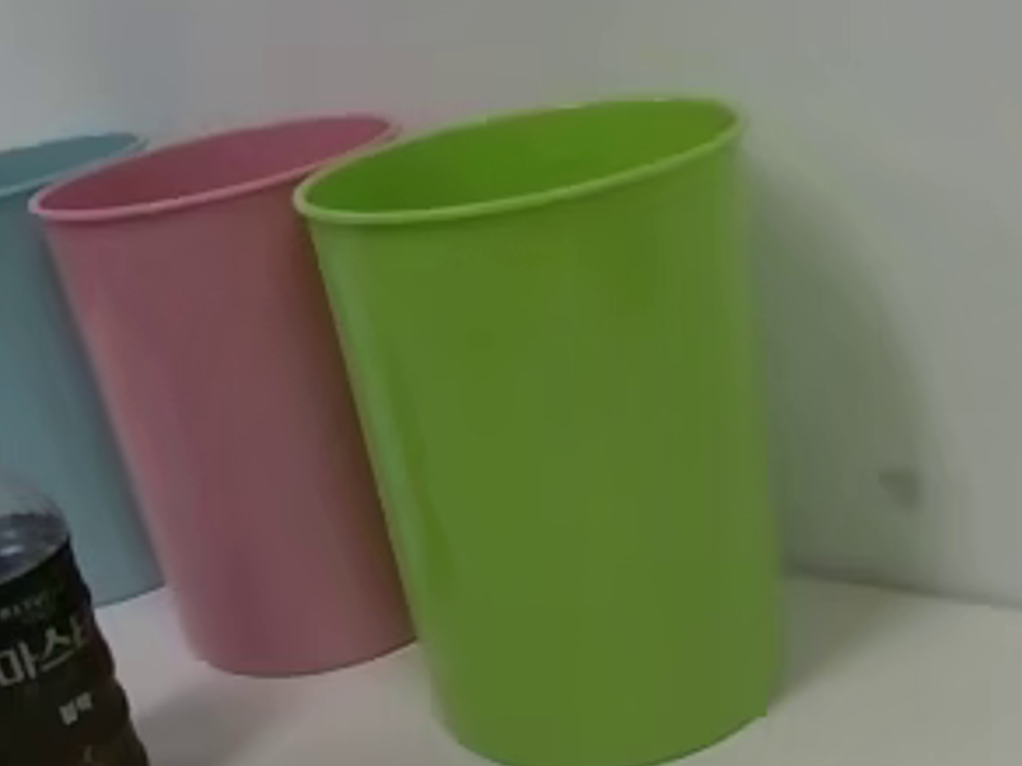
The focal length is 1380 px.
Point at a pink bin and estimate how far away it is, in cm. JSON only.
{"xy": [204, 309], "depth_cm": 54.9}
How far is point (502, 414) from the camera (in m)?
0.458
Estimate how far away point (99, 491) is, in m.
0.700
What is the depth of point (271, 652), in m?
0.622
